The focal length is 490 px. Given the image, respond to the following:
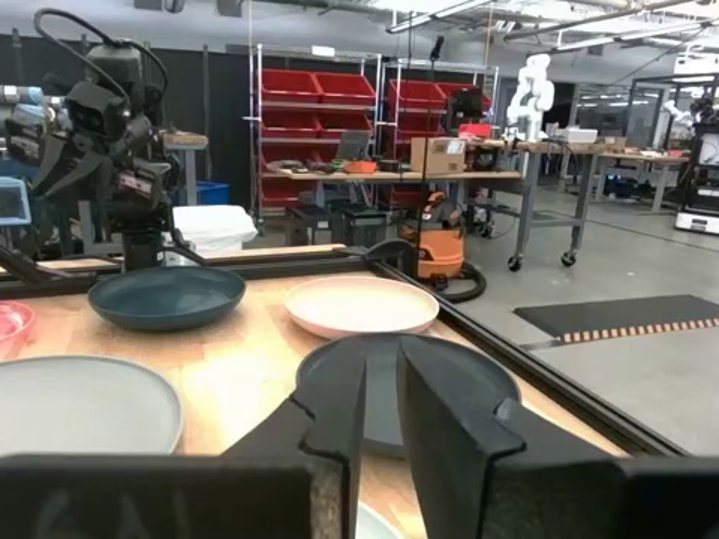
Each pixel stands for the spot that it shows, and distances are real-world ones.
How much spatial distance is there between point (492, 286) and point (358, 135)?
144.3cm

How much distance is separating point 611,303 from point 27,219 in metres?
3.310

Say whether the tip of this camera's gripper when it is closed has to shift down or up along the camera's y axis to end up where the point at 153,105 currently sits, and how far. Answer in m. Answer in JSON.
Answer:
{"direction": "up", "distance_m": 0.240}

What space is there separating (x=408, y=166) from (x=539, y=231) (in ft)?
6.951

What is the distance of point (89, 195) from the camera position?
533 mm

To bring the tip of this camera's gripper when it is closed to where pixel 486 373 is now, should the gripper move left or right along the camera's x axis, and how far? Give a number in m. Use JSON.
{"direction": "right", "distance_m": 0.116}

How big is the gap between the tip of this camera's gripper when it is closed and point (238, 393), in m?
0.356

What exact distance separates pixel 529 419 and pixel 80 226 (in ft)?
9.526

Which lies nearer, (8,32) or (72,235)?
(72,235)

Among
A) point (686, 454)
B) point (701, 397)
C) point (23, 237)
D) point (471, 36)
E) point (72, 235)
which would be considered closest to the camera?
point (686, 454)

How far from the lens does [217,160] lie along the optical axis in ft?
12.568

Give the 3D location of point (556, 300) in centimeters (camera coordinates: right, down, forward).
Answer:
(123.9, 19.4, 313.6)

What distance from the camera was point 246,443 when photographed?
59 mm

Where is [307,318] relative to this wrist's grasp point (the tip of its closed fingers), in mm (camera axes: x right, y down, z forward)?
(-69, 42, 492)

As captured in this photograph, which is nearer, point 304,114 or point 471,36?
point 304,114

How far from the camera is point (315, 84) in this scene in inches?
149.88

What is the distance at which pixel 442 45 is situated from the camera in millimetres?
5101

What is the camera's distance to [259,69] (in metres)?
3.646

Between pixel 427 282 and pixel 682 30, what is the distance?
177.47 inches

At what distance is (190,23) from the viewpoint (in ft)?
13.974

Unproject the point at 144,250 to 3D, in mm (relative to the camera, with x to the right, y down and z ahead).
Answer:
(-310, -27, 680)

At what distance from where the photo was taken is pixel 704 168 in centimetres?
494.4

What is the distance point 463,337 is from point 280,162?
3.228 m

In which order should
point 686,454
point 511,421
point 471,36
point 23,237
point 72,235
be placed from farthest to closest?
1. point 471,36
2. point 72,235
3. point 23,237
4. point 686,454
5. point 511,421

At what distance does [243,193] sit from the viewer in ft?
12.987

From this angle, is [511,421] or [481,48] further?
[481,48]

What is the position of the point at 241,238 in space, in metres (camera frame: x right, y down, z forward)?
(-0.606, -0.158, 2.461)
